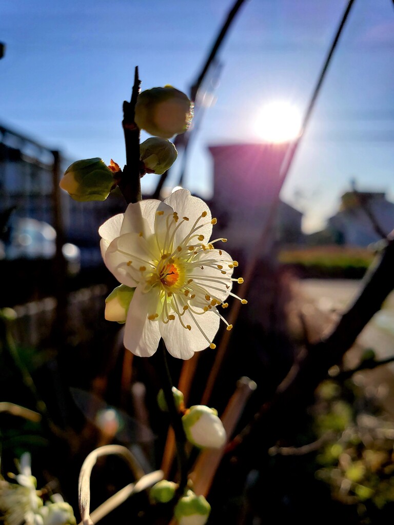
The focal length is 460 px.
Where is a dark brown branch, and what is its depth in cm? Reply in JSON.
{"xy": [132, 148], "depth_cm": 6.6}
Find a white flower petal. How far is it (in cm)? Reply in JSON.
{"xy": [141, 325], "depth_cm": 7.0}
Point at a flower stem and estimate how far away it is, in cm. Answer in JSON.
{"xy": [174, 419], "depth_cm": 7.4}
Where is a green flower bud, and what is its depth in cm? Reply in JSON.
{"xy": [163, 112], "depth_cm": 6.3}
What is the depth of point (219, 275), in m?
0.090
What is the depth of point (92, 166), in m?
0.071
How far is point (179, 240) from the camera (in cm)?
8.7
